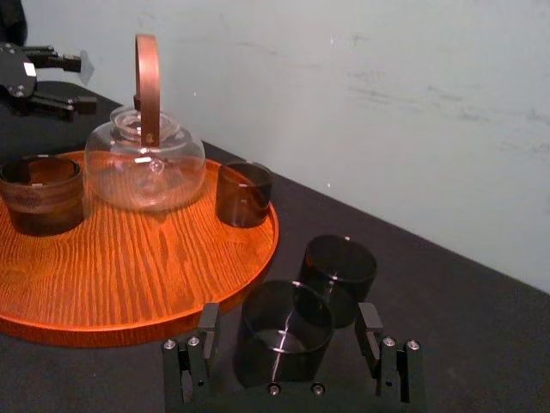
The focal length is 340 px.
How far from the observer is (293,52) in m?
0.485

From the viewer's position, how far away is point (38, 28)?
0.816 m

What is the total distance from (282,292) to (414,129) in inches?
11.48

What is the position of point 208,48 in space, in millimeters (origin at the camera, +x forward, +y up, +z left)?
(564, 273, 114)

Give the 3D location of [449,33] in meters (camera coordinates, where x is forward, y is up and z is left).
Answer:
(0.377, 0.201, -0.195)

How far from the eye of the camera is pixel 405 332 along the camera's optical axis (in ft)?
1.015

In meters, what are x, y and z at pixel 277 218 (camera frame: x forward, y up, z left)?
(0.409, -0.009, 0.000)

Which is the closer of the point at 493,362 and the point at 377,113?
the point at 493,362

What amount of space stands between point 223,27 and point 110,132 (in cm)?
27.4

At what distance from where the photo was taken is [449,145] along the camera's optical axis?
0.417 m

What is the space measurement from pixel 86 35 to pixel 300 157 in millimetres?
569

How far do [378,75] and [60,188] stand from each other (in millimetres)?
387

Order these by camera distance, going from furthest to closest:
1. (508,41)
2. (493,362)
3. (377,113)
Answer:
(377,113) → (508,41) → (493,362)

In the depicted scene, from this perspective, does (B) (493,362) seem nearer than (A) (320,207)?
Yes

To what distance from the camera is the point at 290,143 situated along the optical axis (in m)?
0.540

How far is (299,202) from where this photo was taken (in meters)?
0.486

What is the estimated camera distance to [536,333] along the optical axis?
0.337m

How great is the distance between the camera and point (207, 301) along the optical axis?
0.985 feet

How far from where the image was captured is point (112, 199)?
1.256 ft

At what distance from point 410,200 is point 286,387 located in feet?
1.304

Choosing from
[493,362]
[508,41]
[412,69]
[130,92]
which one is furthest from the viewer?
[130,92]

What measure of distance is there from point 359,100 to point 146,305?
14.32 inches

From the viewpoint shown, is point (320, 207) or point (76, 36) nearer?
point (320, 207)
